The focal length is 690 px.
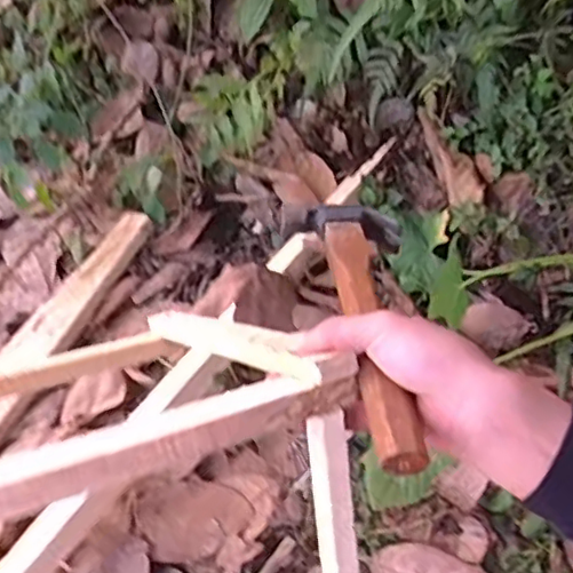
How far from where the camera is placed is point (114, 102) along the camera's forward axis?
3.525 ft

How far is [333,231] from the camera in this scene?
0.53m

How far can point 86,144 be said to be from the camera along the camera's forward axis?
1.08 m

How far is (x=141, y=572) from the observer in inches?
28.05

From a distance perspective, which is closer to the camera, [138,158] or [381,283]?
[381,283]

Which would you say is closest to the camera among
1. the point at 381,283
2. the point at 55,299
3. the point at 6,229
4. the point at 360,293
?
the point at 360,293

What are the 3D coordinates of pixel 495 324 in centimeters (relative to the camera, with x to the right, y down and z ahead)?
(23.6, 4.3, 75.3)

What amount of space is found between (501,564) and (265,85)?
62.9cm

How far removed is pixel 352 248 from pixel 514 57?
35.5 centimetres

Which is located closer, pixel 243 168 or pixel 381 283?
pixel 381 283

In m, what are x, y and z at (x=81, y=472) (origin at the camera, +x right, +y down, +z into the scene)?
(-0.094, 0.088, 0.334)

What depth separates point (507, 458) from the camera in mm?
357

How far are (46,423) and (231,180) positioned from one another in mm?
395

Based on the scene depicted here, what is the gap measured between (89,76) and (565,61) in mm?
705

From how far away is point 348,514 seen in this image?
1.330 ft

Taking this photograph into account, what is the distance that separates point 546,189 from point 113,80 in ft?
2.21

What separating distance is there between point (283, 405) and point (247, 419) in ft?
0.08

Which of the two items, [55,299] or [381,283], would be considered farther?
[55,299]

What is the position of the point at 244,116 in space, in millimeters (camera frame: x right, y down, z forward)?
(-48, -207, 868)

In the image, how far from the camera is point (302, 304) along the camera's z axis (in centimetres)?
81.8

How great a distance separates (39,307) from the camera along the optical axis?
0.96 m

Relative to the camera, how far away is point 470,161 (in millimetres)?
827

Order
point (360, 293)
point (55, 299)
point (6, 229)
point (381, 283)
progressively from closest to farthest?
1. point (360, 293)
2. point (381, 283)
3. point (55, 299)
4. point (6, 229)
